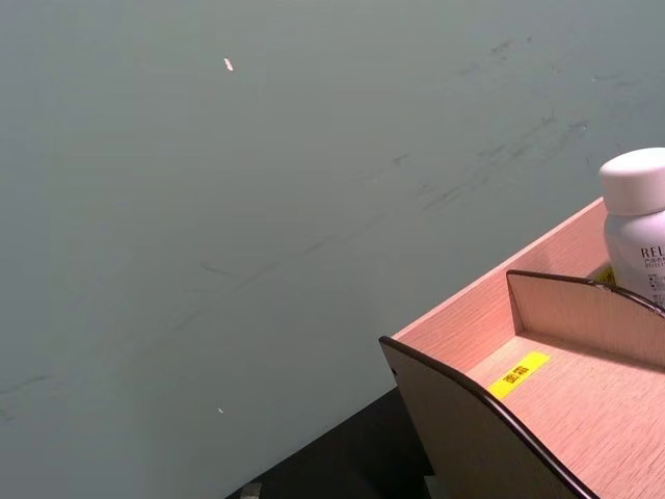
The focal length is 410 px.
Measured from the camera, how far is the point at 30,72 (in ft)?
0.98

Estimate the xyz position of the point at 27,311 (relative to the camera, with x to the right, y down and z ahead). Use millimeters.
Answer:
(-251, 56, 332)

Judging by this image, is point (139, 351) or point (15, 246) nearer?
point (15, 246)

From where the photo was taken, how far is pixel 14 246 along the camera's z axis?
32.0 centimetres

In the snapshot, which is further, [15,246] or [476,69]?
[476,69]

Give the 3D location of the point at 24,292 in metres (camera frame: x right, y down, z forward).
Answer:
(-0.251, 0.040, 0.329)

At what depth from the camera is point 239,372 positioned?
401 millimetres

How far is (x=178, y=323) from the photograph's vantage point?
1.226ft

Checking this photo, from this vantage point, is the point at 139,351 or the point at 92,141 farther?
the point at 139,351

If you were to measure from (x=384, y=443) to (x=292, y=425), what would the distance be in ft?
0.35

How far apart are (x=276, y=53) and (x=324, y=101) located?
5.8 cm

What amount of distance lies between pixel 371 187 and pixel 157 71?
213 mm

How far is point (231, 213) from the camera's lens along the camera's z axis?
0.37m

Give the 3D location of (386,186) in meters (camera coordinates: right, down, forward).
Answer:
(0.052, -0.057, 0.412)

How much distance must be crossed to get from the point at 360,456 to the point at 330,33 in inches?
15.13

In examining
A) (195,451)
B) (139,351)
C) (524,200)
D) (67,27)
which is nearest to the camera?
(67,27)

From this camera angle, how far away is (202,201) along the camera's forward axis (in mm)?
359

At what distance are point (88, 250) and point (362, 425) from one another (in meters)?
0.30

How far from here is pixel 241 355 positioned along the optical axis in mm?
398

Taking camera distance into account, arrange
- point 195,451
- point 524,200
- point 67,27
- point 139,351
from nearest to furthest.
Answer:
point 67,27 → point 139,351 → point 195,451 → point 524,200

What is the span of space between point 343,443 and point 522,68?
16.95 inches

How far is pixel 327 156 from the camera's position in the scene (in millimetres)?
387

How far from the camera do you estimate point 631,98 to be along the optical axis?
49.6cm
